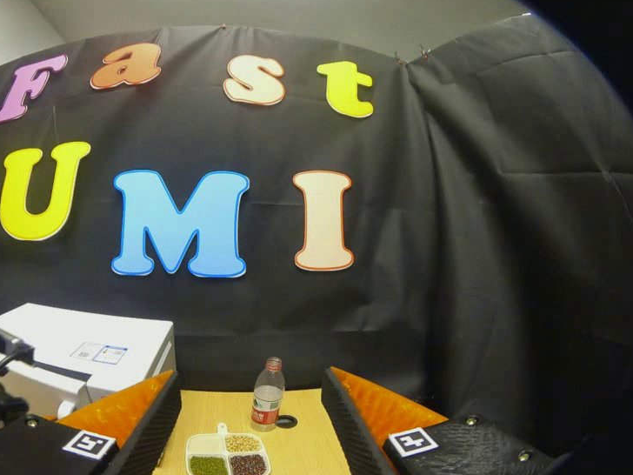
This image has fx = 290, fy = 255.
The z-distance from the camera to point <383, 369> is 75 centimetres.
Of point <177, 180> and point <389, 325>, the one farther from the camera is point <389, 325>.
Along the camera's viewing axis, point <250, 187> is 67 centimetres out.
Looking through the camera, point <116, 167> is about 54 centimetres away.
From where the picture was taken, point <474, 272> is about 68 centimetres away.
